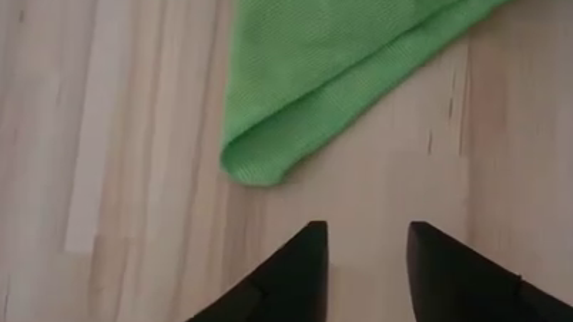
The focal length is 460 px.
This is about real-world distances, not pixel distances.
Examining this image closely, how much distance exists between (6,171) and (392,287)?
272mm

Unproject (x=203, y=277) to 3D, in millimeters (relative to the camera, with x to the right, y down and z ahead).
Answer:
(-48, 69, 277)

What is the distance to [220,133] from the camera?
0.953 ft

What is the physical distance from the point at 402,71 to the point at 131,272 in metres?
0.203

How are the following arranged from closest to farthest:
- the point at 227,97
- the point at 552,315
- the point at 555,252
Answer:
the point at 552,315
the point at 555,252
the point at 227,97

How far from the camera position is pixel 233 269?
272mm

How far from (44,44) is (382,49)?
0.242 m

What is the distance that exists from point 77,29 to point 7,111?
77mm

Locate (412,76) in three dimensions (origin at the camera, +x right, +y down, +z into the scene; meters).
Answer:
(0.073, -0.049, 0.260)

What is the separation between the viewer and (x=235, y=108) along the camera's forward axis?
0.274m

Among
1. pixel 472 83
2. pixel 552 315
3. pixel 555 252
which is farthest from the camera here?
pixel 472 83

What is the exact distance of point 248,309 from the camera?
6.5 centimetres

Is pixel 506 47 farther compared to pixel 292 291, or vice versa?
pixel 506 47

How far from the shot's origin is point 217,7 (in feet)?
1.010

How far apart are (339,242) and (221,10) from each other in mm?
168

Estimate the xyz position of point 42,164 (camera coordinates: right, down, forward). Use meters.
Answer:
(-0.164, 0.003, 0.328)

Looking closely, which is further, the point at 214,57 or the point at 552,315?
the point at 214,57

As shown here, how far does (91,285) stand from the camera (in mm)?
299

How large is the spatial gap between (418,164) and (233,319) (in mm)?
205

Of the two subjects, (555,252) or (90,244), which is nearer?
(555,252)

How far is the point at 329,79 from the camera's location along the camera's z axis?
27.4cm

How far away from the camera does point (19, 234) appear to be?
1.061 feet

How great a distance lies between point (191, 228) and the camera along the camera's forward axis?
0.936 ft
